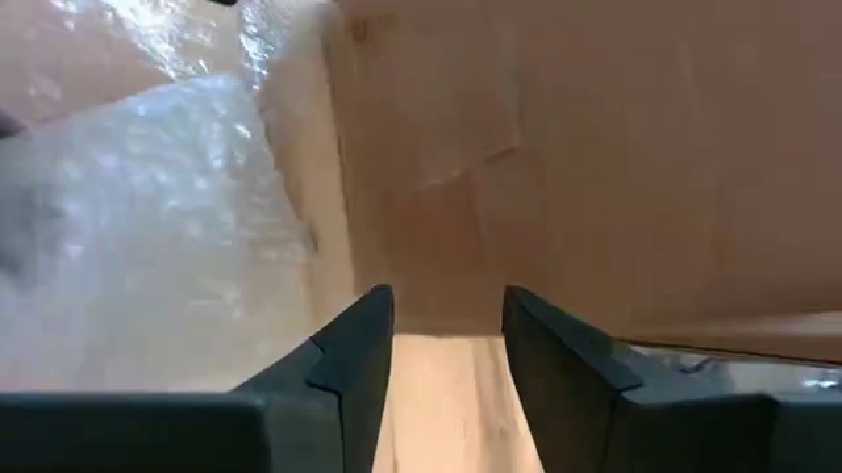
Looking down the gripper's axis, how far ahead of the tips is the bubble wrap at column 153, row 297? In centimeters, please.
10.0 cm
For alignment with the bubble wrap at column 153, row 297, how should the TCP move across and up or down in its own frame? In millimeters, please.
150 mm to the left, 51 mm down
